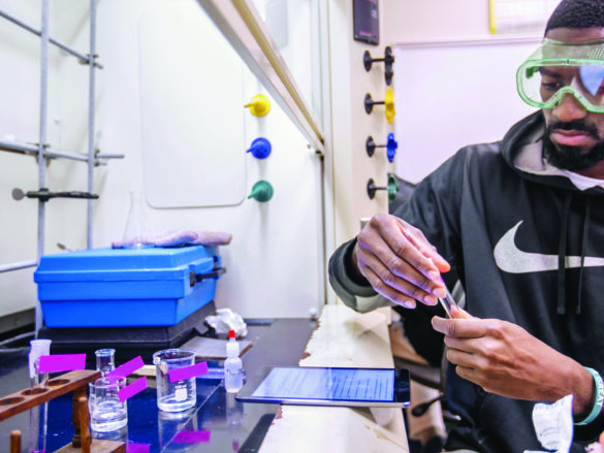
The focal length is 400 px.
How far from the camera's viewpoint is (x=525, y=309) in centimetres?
102

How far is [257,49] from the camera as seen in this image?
608mm

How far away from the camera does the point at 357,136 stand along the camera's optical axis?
56.2 inches

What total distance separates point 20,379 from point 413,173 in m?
1.64

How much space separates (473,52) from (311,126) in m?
0.63

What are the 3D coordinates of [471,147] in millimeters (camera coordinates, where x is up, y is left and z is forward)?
(246, -526, 1221)

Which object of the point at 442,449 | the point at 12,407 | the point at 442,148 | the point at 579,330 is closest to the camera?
the point at 12,407

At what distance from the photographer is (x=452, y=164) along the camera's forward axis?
1.25 metres

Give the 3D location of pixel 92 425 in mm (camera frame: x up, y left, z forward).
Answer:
(-313, 328, 648)

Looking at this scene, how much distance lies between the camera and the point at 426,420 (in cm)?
148

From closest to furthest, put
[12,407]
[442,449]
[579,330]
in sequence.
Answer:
[12,407] < [579,330] < [442,449]

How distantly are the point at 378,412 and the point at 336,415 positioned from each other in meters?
0.13

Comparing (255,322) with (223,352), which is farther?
(255,322)

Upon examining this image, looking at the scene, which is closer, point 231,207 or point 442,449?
point 442,449

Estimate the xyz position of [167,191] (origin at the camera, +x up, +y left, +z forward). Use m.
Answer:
(0.13, 0.50, 1.53)

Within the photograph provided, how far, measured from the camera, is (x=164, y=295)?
102 cm

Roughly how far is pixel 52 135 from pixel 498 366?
1.61 meters

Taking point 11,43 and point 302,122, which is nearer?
point 302,122

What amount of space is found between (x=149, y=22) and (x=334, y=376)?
140 cm

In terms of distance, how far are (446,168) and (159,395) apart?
3.31 feet

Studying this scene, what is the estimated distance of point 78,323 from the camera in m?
1.06

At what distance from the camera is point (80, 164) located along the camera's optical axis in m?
1.56

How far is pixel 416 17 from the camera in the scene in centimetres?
145
